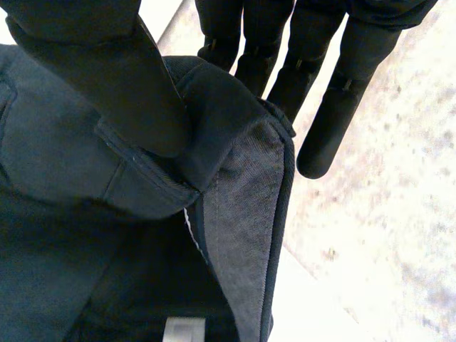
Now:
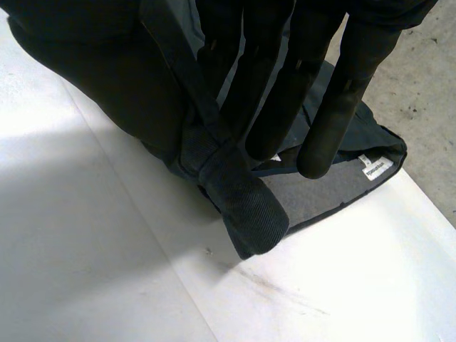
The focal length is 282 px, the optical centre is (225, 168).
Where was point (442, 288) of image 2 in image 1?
out of view
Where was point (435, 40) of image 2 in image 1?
[335, 200]
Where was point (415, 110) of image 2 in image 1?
[334, 251]
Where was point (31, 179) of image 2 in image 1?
out of view
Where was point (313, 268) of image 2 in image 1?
out of view
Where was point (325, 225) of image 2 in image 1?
out of view
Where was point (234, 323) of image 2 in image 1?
out of view
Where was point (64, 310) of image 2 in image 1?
out of view
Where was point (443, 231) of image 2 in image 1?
out of view
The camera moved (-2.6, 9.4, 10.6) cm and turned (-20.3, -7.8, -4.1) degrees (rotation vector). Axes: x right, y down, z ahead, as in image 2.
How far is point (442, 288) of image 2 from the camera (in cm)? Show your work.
Match in image 1: out of view, so can't triangulate
Depth by eye ≈ 29.3 cm
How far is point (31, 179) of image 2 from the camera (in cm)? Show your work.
Match in image 1: out of view, so can't triangulate
Depth by eye ≈ 10.9 cm
